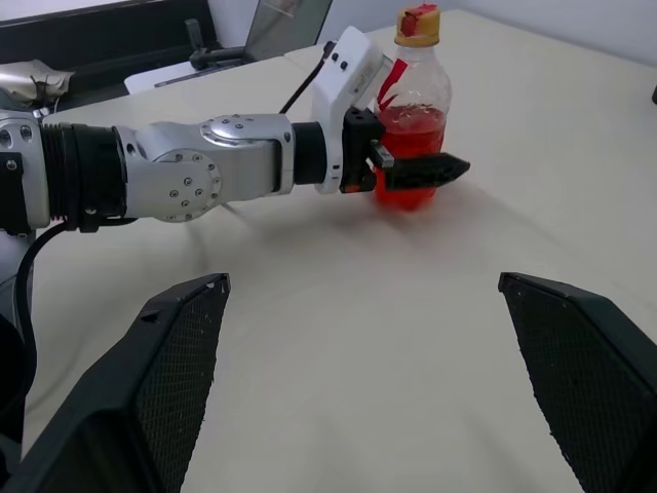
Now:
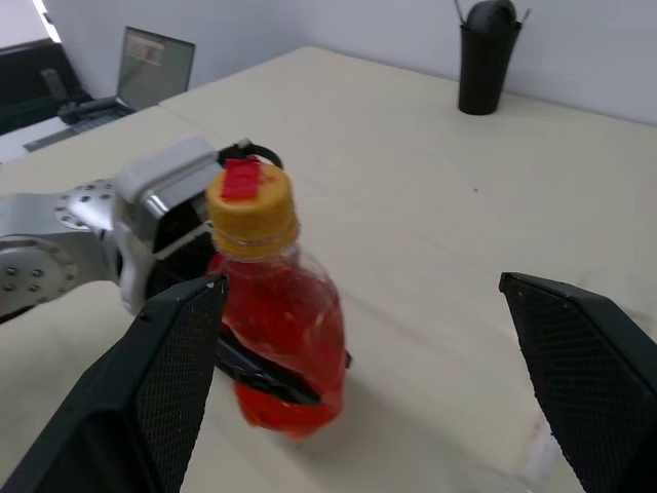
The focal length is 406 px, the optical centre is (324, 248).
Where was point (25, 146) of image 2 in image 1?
[155, 85]
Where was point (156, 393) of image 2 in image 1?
on the gripper
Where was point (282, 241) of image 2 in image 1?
moved
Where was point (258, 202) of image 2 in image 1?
moved
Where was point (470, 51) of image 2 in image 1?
out of view
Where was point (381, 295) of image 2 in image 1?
hidden
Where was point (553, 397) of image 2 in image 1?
on the gripper
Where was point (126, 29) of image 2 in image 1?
out of view
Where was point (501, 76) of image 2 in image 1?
out of view
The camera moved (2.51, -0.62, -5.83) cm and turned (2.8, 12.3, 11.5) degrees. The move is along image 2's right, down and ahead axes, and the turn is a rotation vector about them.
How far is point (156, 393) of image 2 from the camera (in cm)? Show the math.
Match in image 1: it moves with the camera, so can't triangulate
Depth by eye ≈ 6.5 cm
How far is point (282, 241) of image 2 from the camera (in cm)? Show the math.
Match in image 1: it moved, so can't triangulate
Depth by eye ≈ 14.3 cm
